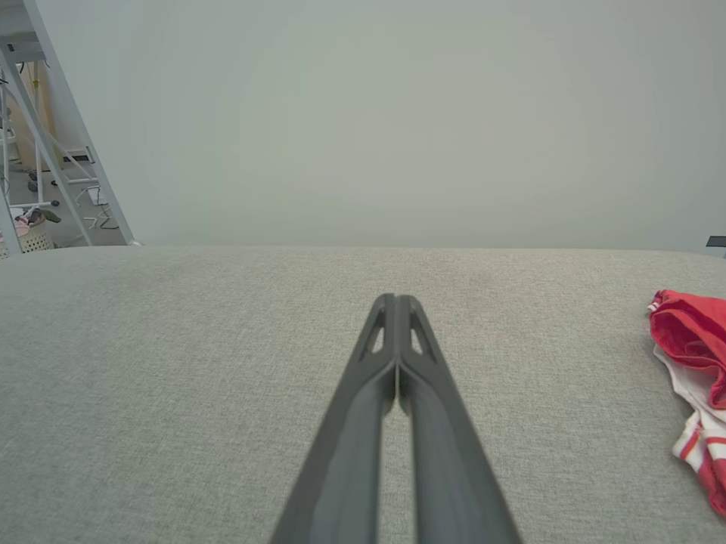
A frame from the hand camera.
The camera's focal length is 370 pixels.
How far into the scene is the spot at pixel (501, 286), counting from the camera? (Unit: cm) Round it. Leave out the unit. 37
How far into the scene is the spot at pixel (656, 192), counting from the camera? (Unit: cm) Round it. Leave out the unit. 56
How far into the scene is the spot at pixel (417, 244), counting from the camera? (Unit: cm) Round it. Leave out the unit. 70
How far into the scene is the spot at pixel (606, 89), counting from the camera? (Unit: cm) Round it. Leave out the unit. 50
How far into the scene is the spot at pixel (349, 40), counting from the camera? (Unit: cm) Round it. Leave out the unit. 55
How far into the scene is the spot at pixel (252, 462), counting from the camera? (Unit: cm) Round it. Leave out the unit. 23
